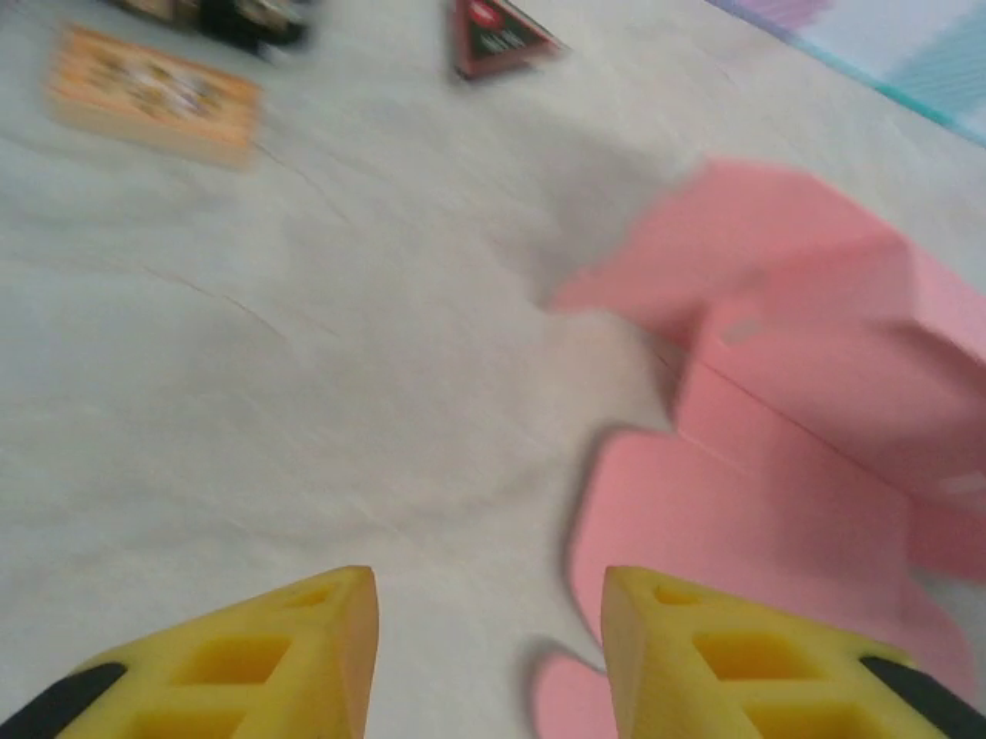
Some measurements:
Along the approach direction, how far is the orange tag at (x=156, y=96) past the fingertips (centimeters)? 15.7 centimeters
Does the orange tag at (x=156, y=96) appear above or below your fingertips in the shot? Above
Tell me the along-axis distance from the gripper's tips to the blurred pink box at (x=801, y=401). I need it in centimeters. 17.4 centimeters
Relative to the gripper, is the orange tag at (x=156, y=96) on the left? Yep
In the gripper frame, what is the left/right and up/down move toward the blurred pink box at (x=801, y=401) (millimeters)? Right by 145 millimeters, down by 61 millimeters
